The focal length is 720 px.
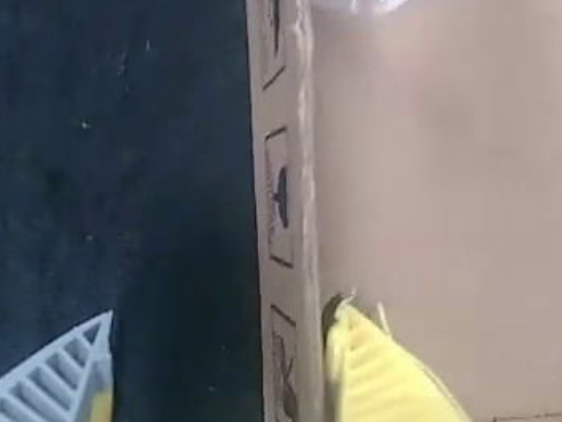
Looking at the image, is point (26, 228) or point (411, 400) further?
point (26, 228)

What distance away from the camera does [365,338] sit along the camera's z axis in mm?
124

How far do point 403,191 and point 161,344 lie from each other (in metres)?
0.062

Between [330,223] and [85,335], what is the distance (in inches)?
2.40

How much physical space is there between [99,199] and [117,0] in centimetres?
4.1

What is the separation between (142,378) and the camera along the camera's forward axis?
0.482 feet

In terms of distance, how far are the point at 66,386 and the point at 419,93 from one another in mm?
99

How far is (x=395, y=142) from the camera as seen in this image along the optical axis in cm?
16.1

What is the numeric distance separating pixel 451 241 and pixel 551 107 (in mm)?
37

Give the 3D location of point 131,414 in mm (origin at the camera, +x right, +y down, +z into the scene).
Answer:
(-31, 42, 146)

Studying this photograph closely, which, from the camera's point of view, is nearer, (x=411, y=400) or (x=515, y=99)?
(x=411, y=400)

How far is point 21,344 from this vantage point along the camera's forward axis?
141 mm

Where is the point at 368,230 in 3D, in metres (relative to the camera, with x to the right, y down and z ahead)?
(0.019, 0.004, 0.160)

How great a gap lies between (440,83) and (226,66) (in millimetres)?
47

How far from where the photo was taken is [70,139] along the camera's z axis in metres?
0.144

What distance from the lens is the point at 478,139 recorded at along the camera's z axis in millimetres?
166

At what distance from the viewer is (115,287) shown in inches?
5.73

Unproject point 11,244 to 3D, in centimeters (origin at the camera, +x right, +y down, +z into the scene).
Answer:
(-5.4, 0.7, 14.1)

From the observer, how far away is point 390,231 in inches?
6.33

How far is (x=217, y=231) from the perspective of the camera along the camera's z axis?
0.493 ft

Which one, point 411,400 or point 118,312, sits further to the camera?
point 118,312
